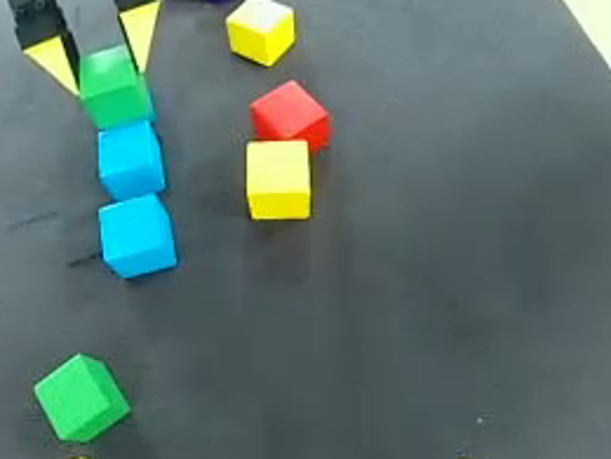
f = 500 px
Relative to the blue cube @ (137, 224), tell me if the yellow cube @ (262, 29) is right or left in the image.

right

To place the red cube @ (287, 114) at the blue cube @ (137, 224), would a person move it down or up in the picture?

down

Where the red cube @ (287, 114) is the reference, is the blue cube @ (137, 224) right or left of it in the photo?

left

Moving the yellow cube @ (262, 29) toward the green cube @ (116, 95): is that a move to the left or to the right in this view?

left

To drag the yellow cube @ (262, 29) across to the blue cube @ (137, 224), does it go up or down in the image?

down

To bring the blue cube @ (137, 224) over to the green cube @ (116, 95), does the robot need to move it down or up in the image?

up

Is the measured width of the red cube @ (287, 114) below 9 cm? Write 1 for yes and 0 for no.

1

